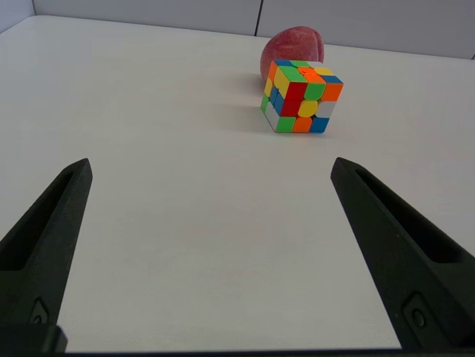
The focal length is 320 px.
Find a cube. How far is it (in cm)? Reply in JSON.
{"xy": [304, 87], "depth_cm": 30.3}
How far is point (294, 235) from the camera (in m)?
0.228
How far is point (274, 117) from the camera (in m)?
0.334
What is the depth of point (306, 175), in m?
0.282
